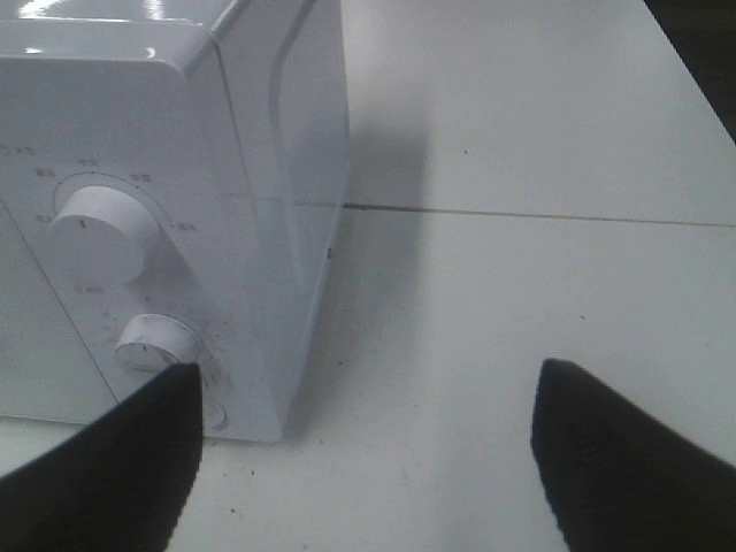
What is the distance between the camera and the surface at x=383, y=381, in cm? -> 39.6 cm.
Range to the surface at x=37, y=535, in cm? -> 6.2 cm.
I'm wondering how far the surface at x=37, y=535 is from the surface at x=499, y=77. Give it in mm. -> 753 mm.
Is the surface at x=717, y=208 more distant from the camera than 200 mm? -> Yep.
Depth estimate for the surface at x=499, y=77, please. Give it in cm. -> 74.0 cm.
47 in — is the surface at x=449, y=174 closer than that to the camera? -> Yep.
